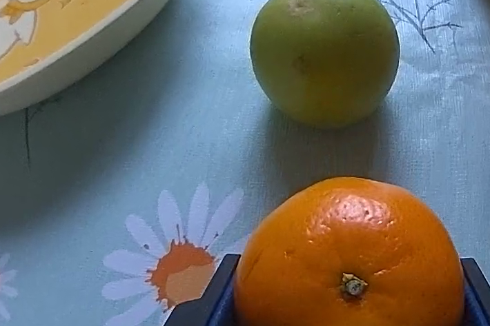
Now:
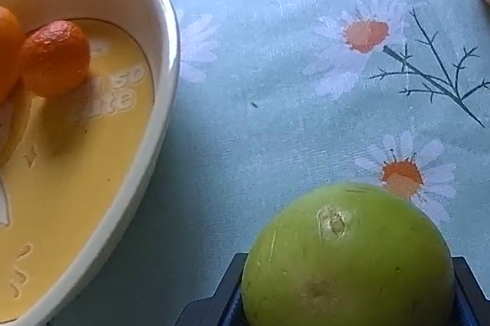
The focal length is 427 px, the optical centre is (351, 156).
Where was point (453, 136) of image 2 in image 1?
[403, 53]
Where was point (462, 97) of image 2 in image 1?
[424, 28]
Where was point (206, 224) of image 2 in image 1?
[177, 68]
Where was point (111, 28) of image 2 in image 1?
out of view
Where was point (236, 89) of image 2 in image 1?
out of view
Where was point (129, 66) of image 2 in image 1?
out of view
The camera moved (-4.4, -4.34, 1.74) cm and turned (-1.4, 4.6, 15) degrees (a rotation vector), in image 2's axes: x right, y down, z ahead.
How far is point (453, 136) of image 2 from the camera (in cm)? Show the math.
In image 1: (403, 53)
Lens distortion: small
With the camera's turn undone = (403, 53) rotated by (1.4, -4.6, -15) degrees = (339, 37)
Shift in x = 339 − 453 = -114 px
Pixels from centre = 339 − 351 = -12 px
Depth = (focal length × move right − pixels from centre × move ahead) / shift = (427 × (-4.4) − (-12) × 1.74) / (-114) = (-1878.8 − (-20.88)) / (-114) = -1857.92 / (-114) = 16.3 cm
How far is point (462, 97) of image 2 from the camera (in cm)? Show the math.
In image 1: (424, 28)
Lens distortion: too large to triangulate
Estimated depth ≈ 17.1 cm
